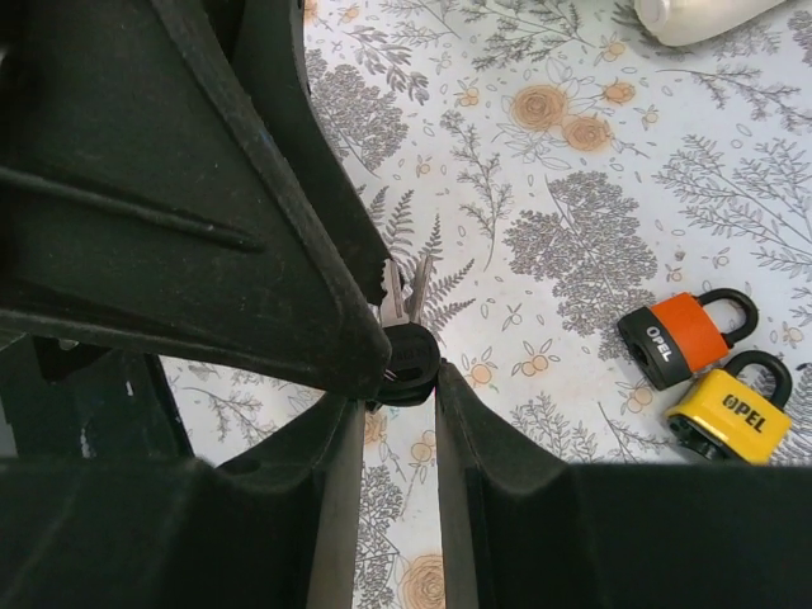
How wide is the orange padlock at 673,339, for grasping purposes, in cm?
4.1
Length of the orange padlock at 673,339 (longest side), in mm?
73
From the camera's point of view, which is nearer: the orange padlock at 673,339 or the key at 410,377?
key
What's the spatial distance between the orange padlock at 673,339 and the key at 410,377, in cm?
19.7
